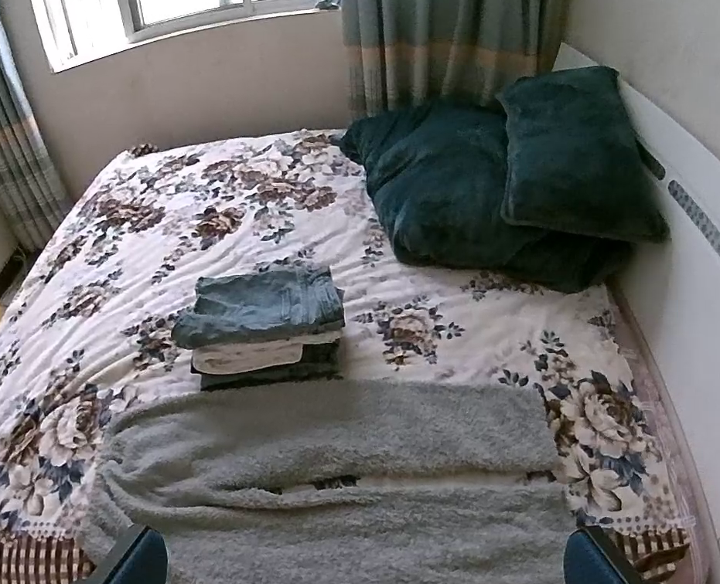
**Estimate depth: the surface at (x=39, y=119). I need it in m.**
I'd say 1.890 metres.

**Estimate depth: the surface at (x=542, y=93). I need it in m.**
I'd say 1.229 metres.

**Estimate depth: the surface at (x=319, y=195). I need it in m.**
I'd say 1.446 metres.

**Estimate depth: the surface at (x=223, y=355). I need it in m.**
I'd say 0.852 metres.

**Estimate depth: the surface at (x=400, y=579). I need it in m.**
I'd say 0.604 metres.

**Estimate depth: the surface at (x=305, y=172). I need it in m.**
I'd say 1.546 metres.

